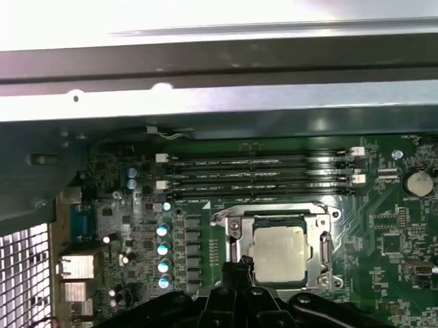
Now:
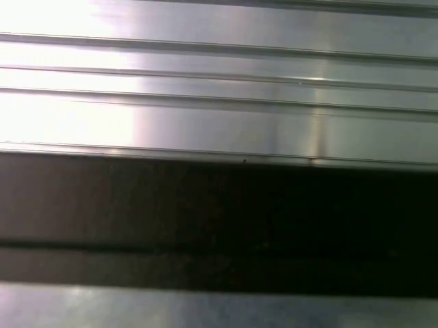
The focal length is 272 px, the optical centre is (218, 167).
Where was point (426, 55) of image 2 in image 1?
out of view
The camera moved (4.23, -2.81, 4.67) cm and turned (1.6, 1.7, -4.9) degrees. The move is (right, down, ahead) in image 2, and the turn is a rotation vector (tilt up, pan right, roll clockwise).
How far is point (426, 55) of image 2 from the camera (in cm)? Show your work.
In image 1: out of view, so can't triangulate
Depth ≈ 19.3 cm
